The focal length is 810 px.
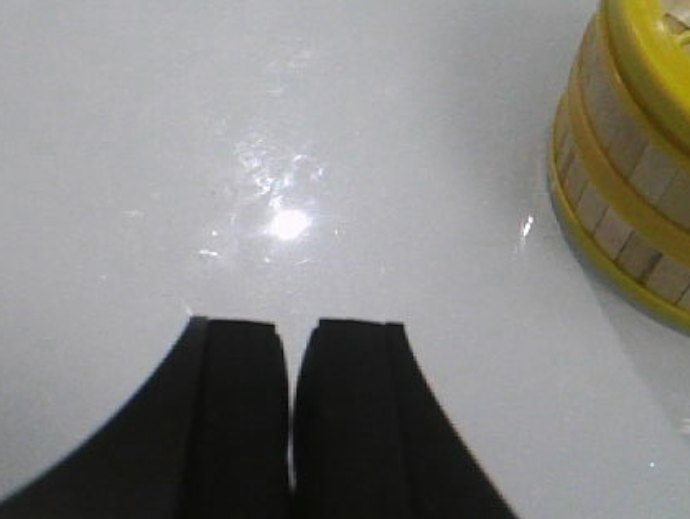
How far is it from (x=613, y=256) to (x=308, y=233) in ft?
0.543

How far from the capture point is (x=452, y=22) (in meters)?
0.545

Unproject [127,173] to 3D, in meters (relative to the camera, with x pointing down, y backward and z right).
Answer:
(-0.053, -0.491, -0.135)

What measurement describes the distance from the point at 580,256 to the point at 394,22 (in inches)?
8.08

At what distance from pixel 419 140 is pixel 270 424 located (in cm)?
42.2

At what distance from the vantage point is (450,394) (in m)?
0.425

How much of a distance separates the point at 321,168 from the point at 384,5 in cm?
14.3

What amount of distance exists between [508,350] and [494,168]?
0.377 ft

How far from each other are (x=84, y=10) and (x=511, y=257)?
34.3cm

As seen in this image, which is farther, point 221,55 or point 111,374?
point 221,55

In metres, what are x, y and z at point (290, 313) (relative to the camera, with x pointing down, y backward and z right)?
(0.030, -0.447, -0.030)

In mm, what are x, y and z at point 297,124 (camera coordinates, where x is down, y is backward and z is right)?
(-86, -507, -30)

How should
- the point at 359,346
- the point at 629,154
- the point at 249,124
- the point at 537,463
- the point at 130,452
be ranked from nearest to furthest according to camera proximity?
the point at 130,452 → the point at 359,346 → the point at 629,154 → the point at 537,463 → the point at 249,124

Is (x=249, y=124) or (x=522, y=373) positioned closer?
(x=522, y=373)

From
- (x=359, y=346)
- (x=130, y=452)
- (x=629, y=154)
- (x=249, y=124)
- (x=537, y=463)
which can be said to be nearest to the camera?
(x=130, y=452)

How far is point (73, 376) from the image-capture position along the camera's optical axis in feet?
1.414

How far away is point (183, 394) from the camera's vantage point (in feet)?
0.302

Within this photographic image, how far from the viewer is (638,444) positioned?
1.358 feet

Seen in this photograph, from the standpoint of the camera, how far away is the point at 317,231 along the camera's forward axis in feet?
1.542

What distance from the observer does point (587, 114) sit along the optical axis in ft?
1.354

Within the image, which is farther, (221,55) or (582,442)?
(221,55)

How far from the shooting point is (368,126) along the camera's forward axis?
1.658 ft

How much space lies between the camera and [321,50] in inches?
21.08
